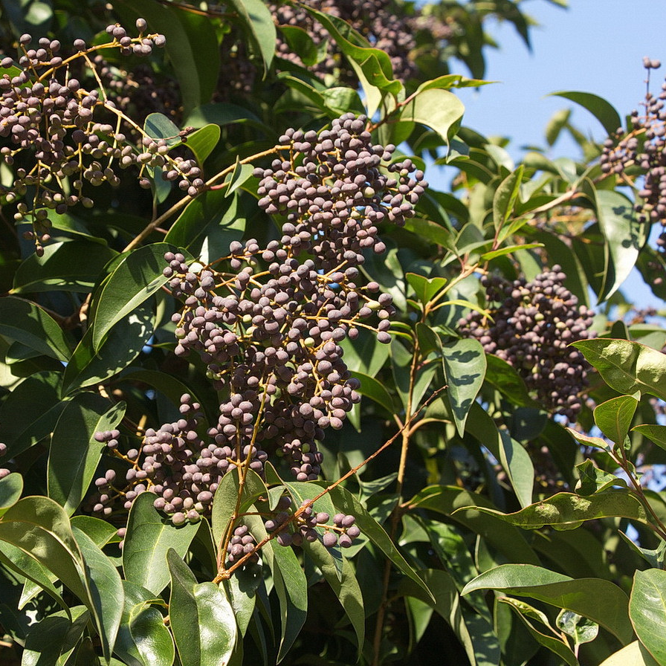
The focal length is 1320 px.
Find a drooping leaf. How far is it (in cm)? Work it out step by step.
Location: (574, 510)
Endpoints: (473, 508), (641, 504)
Size in the image = √((641 − 473)² + (508 − 504)²) = 168 px
Real size ≈ 8.2 cm
Depth = focal length × real size / size in the image = 1320 × 8.2 / 168 = 64.4 cm
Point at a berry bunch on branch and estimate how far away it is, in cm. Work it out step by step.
Location: (276, 333)
Endpoints: (189, 519), (366, 120)
Size in the image = √((366 − 189)² + (519 − 120)²) = 436 px
Real size ≈ 20.7 cm
Depth = focal length × real size / size in the image = 1320 × 20.7 / 436 = 62.7 cm
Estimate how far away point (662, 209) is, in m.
0.823
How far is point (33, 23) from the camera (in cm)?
80.8
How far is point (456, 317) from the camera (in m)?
0.803
